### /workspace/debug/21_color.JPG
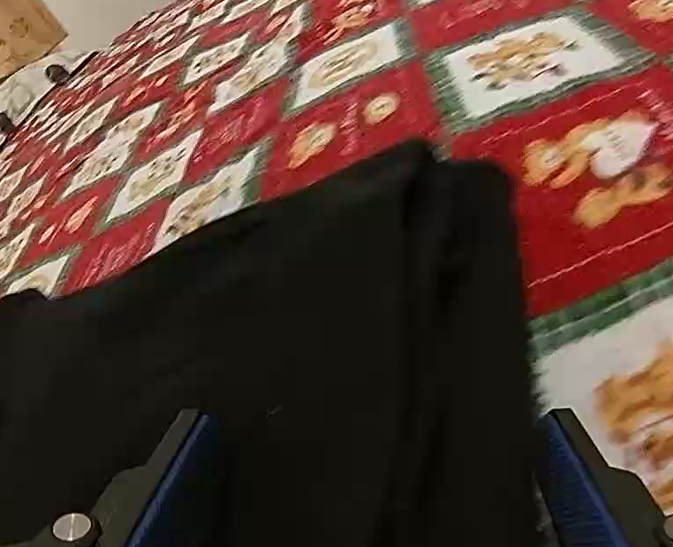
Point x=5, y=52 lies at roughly 56.8 inches from the camera.
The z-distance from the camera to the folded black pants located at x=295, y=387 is 5.3 inches.
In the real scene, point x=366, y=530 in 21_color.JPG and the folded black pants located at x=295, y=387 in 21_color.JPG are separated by 1.7 inches, point to point.
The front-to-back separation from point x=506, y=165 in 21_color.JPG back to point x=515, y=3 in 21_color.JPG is 4.2 inches.
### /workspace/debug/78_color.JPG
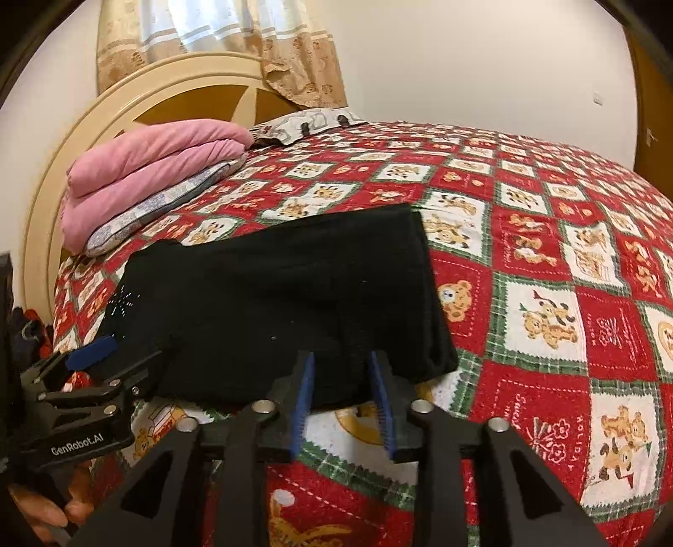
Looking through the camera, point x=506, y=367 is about 4.9 inches away.
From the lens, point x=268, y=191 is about 16.0 inches away.
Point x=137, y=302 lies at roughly 7.2 inches from the camera.
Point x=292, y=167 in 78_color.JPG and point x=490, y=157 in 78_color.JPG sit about 17.4 inches from each other.
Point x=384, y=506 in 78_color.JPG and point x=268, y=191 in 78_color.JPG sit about 17.2 inches from each other.
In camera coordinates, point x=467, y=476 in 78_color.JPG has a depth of 3.3 inches.
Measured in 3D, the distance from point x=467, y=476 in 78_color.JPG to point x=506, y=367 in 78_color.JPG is 2.7 inches.
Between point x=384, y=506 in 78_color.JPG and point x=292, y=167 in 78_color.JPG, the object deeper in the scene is point x=292, y=167 in 78_color.JPG.
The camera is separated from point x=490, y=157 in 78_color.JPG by 17.8 inches.
